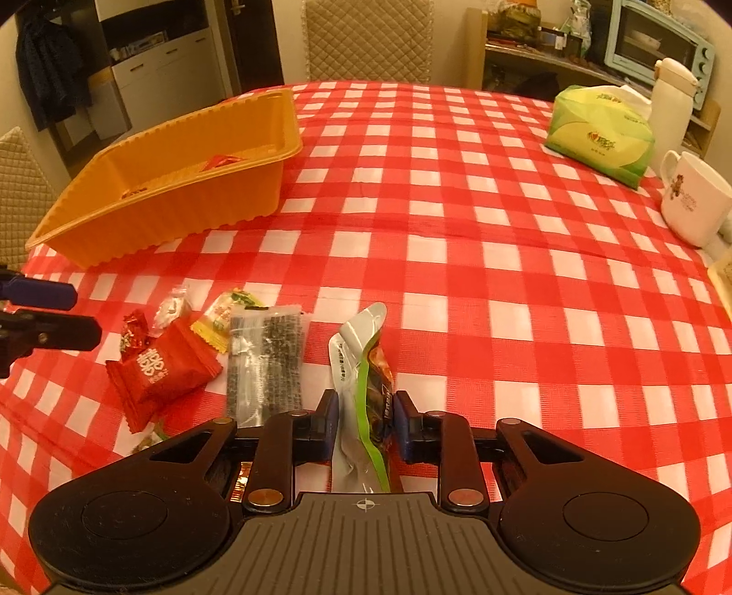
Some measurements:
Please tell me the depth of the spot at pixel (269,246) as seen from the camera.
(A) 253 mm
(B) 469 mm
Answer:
(A) 253 mm
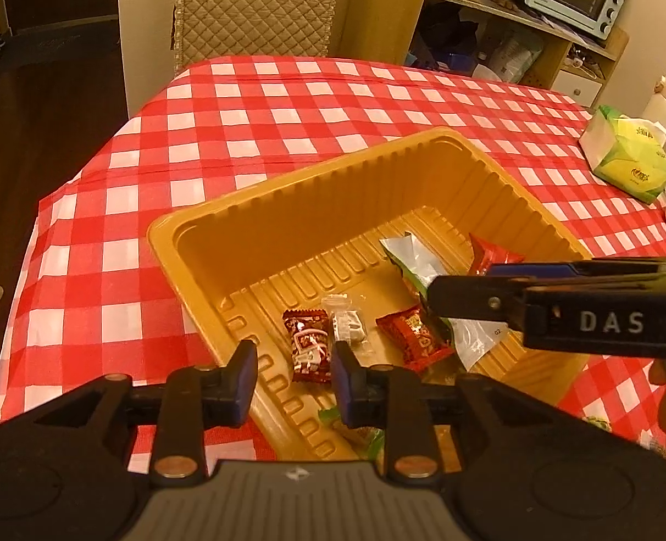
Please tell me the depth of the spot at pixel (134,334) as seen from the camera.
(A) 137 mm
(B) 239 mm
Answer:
(B) 239 mm
